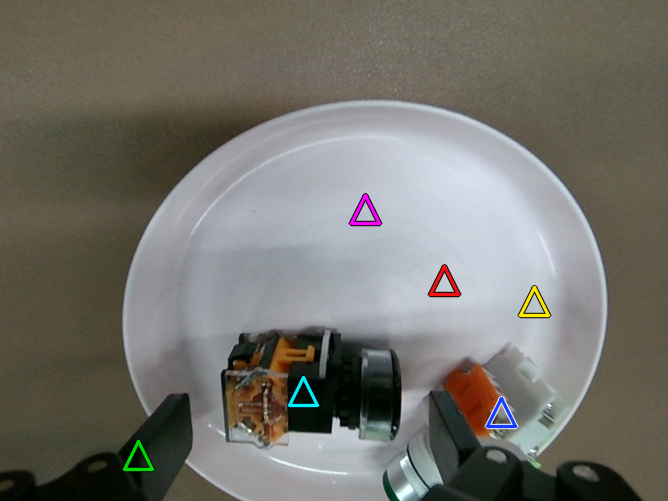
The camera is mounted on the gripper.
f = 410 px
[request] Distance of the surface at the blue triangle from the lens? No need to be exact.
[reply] 0.15 m.
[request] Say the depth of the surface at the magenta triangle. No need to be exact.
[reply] 0.15 m.
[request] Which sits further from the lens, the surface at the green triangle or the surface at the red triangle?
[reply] The surface at the red triangle.
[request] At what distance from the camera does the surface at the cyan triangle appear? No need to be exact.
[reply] 0.15 m.
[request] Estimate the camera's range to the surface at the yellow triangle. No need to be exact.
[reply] 0.17 m.
